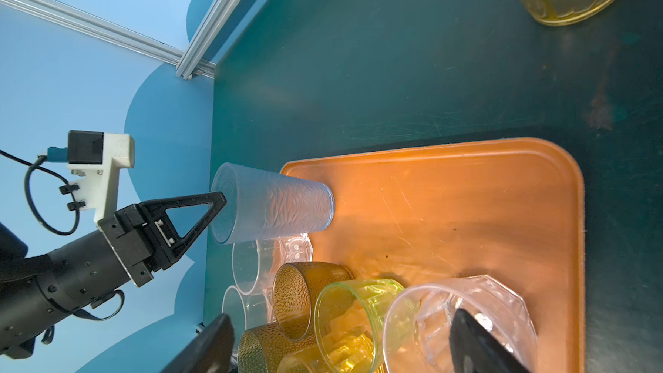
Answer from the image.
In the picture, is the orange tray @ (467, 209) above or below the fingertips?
above
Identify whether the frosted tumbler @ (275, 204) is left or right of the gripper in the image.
left
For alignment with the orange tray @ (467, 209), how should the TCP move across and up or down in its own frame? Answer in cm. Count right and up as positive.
[12.1, -3.3]
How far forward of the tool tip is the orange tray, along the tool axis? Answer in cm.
12.6
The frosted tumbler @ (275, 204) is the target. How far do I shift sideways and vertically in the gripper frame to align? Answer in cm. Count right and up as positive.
[-6.4, -5.9]
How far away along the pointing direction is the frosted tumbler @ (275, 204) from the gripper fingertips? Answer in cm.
17.8
